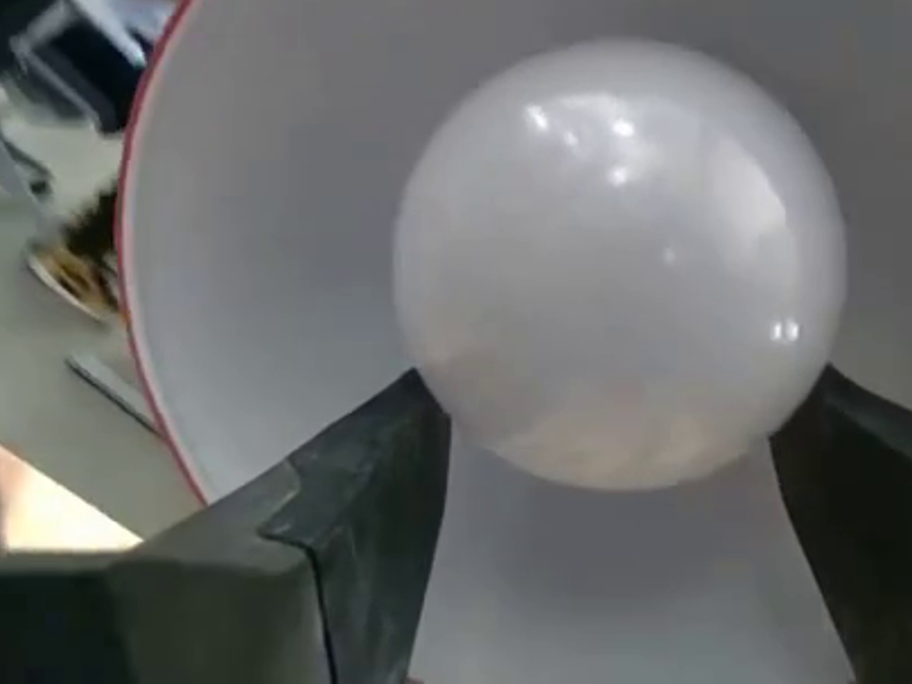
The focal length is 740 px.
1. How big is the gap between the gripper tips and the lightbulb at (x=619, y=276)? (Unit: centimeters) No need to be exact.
3
